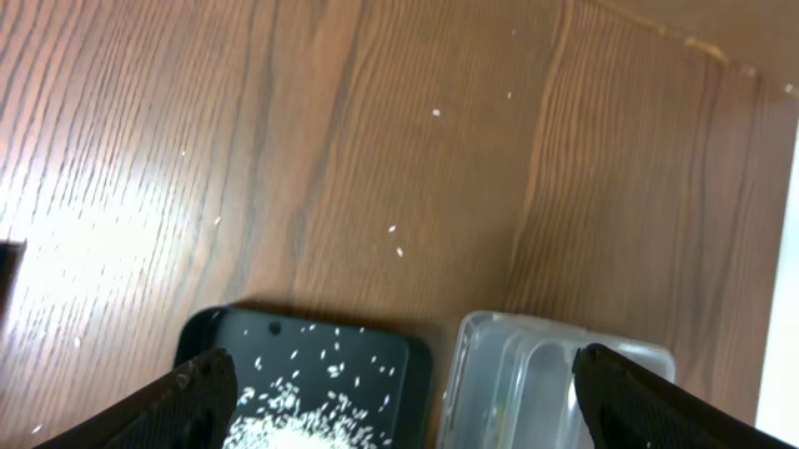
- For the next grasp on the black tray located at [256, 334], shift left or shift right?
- left
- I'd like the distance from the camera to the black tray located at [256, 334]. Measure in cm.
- 32.0 cm
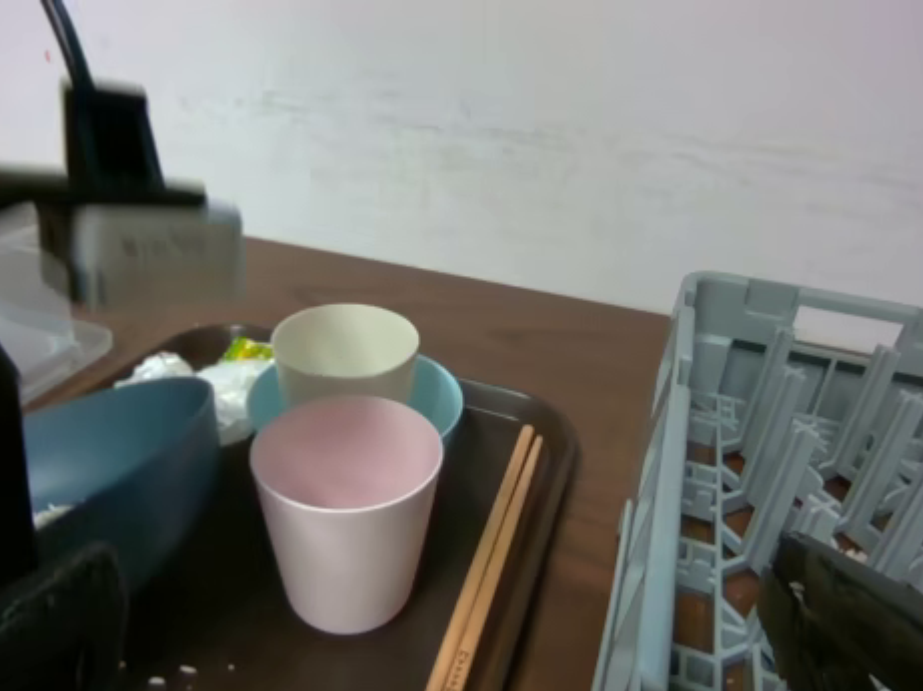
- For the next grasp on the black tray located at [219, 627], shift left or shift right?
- left
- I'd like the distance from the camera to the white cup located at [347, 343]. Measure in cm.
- 35.5 cm
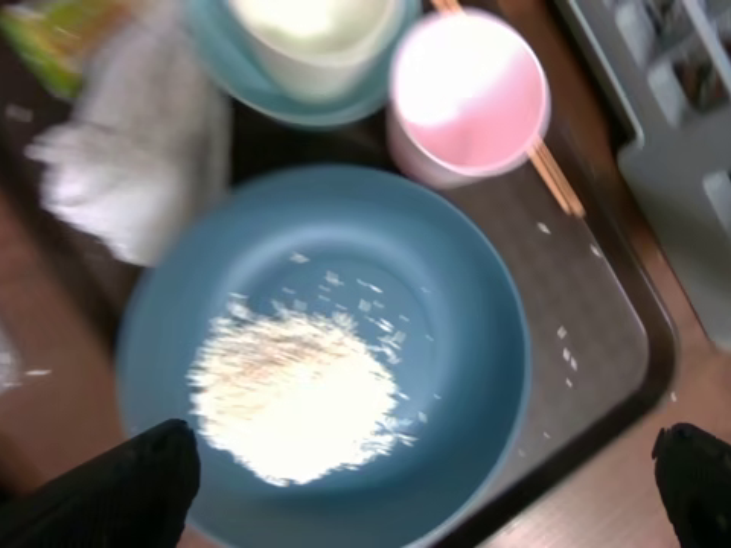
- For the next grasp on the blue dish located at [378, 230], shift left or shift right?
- left
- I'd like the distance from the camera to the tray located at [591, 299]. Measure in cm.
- 33.2 cm
